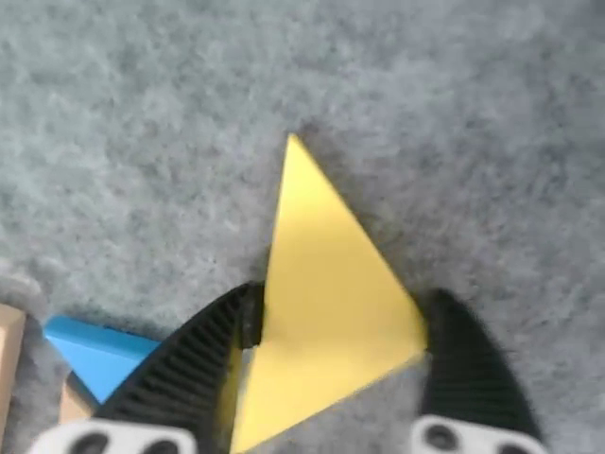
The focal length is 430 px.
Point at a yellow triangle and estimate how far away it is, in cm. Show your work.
Pixel: (343, 323)
Edge pixels: (266, 294), (421, 322)
Size in pixels = √((421 − 266)² + (322 − 294)²) = 158 px
True size ≈ 4.1 cm
Depth = focal length × true size ÷ size in pixels = 430 × 4.1 ÷ 158 = 11.2 cm
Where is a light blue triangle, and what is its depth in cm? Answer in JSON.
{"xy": [101, 355], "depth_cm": 11.0}
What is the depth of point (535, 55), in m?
0.094
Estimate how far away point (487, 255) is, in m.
0.112
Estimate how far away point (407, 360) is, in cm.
11.3
